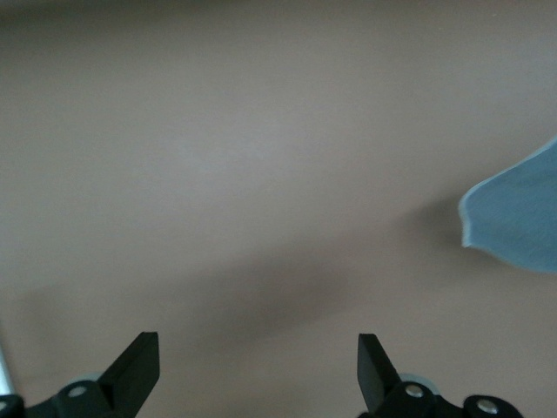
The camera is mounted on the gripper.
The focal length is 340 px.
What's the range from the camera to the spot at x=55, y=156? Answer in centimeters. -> 48.8 centimeters.
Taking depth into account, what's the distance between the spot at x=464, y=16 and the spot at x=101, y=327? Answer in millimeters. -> 737 millimeters.
